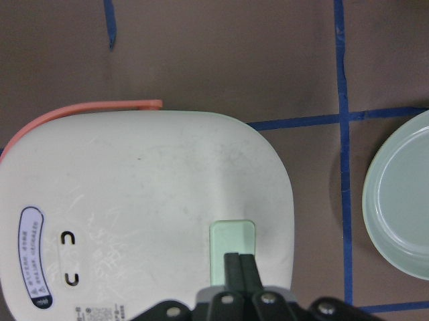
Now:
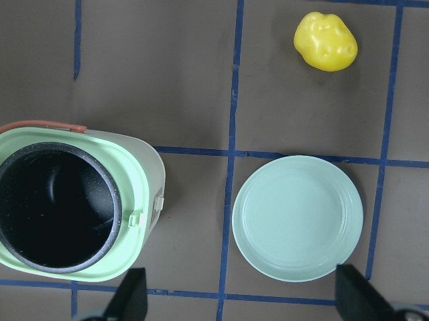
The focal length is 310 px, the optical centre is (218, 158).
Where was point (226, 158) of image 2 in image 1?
[337, 125]
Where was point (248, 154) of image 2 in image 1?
[368, 116]
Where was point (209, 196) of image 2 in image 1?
[319, 181]
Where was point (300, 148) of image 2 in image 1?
out of view
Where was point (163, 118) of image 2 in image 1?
[242, 82]
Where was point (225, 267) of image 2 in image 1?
[351, 274]
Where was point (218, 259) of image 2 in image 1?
[341, 264]
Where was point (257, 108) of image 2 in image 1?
[375, 46]
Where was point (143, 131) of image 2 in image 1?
[217, 106]
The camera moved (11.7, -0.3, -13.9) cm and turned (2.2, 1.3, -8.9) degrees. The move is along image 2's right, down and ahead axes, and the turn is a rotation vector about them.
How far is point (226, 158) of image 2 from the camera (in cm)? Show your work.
Match in image 1: (337, 125)
Lens distortion: small
Without the rotation = (337, 125) rotated by (-2.2, -1.3, 8.9) degrees = (331, 155)
Disparity in x = 331 − 226 = 105 px
Pixels from centre = 331 − 218 = 113 px
Depth = (focal length × move right − pixels from centre × move ahead) ÷ disparity = (310 × 11.7 − 113 × (-13.9)) ÷ 105 = (3627 − (-1570.7)) ÷ 105 = 5197.7 ÷ 105 = 49.5 cm
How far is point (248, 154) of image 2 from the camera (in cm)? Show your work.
Match in image 1: (368, 116)
Lens distortion: small
Without the rotation = (368, 116) rotated by (-2.2, -1.3, 8.9) degrees = (363, 151)
Disparity in x = 363 − 248 = 115 px
Pixels from centre = 363 − 218 = 145 px
Depth = (focal length × move right − pixels from centre × move ahead) ÷ disparity = (310 × 11.7 − 145 × (-13.9)) ÷ 115 = (3627 − (-2015.5)) ÷ 115 = 5642.5 ÷ 115 = 49.1 cm
